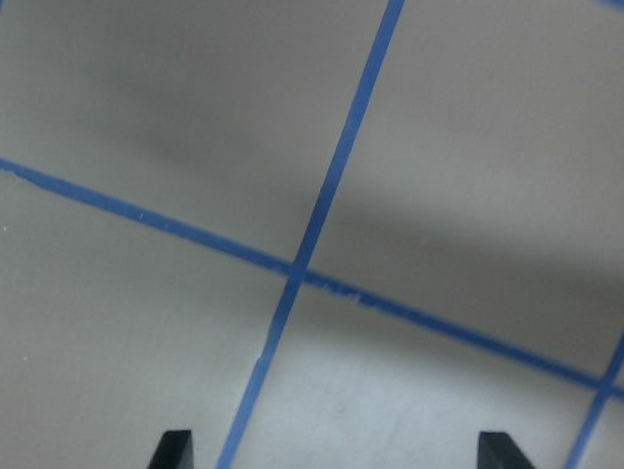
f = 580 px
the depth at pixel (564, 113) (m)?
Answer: Judging by eye, pixel (564, 113) is 0.432m from the camera.
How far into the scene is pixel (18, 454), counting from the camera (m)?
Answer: In camera coordinates, pixel (18, 454) has a depth of 0.417m.
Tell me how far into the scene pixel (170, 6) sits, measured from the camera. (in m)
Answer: From the lens, pixel (170, 6) is about 0.399m away.
